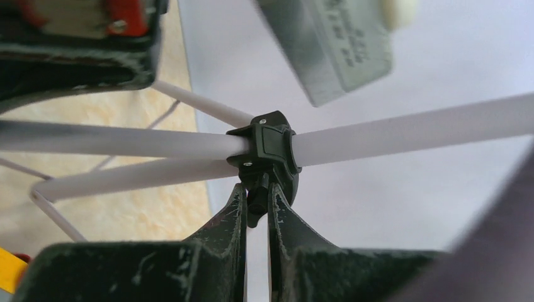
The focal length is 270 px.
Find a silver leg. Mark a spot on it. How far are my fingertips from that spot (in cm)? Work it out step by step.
Where the fingertips would meet: pixel (259, 190), depth: about 14.9 cm
Silver leg: pixel (492, 119), depth: about 12.0 cm
Forward = object depth - fingertip depth = 12.0 - 14.9 = -2.9 cm
Right of the fingertips: about 10.5 cm
Down from the fingertips: about -3.5 cm
Distance = sqrt(forward^2 + right^2 + down^2) = sqrt((-2.9)^2 + 10.5^2 + (-3.5)^2) = 11.4 cm
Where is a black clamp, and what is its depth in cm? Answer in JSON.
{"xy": [267, 167], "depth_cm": 13.8}
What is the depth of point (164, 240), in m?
0.425
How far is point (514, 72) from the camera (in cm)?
42.1
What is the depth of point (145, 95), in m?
0.418
